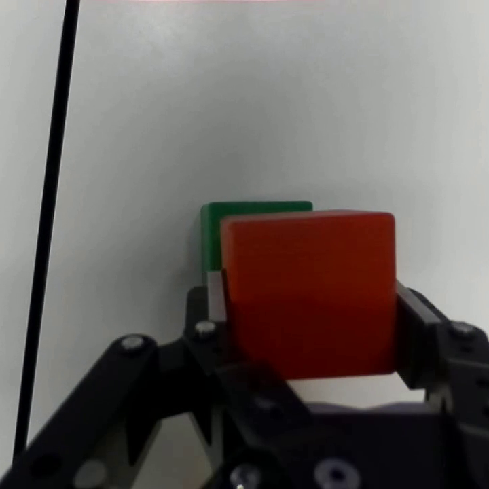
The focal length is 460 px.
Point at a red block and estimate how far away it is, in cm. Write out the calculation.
Position in the image: (308, 260)
Edge pixels: (227, 298), (395, 291)
Apparent size = √((395 − 227)² + (298 − 291)²) = 168 px
Real size ≈ 5.2 cm
Depth = focal length × real size / apparent size = 460 × 5.2 / 168 = 14.2 cm
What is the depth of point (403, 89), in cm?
26.5
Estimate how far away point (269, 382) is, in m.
0.097
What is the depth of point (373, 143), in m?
0.266
